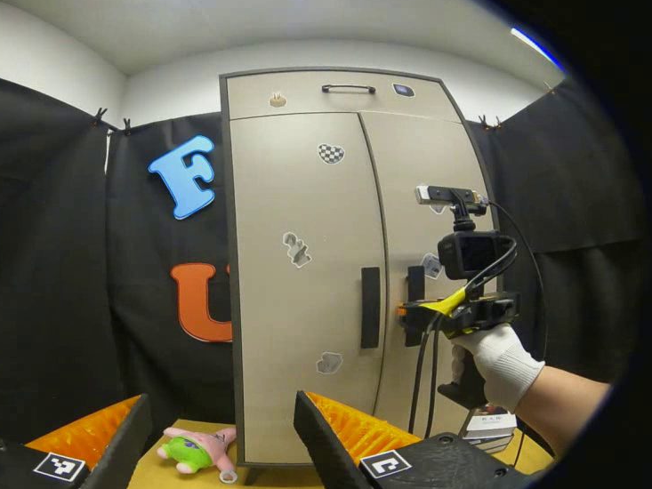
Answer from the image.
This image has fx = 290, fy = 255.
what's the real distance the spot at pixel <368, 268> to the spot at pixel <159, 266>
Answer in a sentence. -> The vector from the spot at pixel <368, 268> to the spot at pixel <159, 266> has a length of 0.730 m.
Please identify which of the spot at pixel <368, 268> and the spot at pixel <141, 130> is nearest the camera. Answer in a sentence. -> Looking at the spot at pixel <368, 268> and the spot at pixel <141, 130>, what sits nearer the lens is the spot at pixel <368, 268>.
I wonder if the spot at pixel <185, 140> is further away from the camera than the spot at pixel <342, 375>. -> yep
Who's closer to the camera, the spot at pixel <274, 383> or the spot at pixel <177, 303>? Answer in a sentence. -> Between the spot at pixel <177, 303> and the spot at pixel <274, 383>, the nearer to the camera turns out to be the spot at pixel <274, 383>.
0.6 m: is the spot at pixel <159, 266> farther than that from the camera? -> yep
